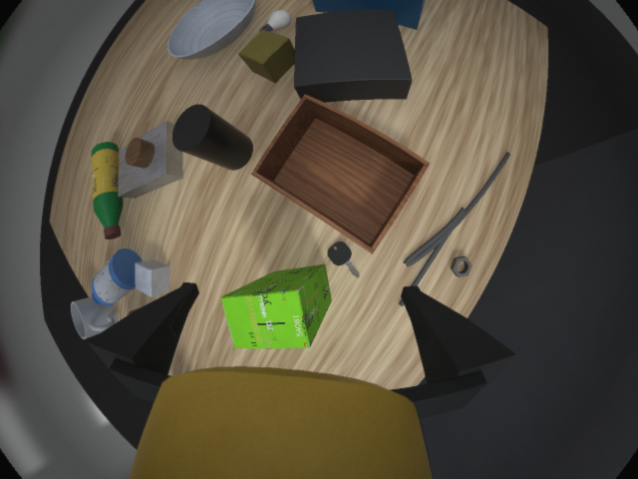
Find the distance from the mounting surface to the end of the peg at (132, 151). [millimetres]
25

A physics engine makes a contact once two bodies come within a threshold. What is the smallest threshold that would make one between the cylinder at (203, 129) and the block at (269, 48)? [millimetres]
75

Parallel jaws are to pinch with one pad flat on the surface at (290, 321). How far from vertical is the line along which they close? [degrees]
0

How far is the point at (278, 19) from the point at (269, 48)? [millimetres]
79

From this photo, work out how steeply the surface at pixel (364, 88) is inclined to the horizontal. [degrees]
90

